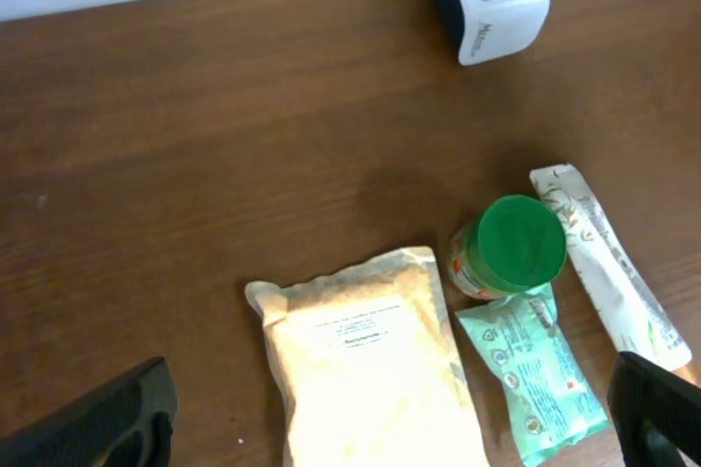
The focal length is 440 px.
required lateral move for the packet at (x=362, y=349): Left
finger alignment to the teal pouch at (x=558, y=414): Right: 12 centimetres, then down: 20 centimetres
the teal pouch at (x=558, y=414) depth along approach from the jaw tips: 16 centimetres
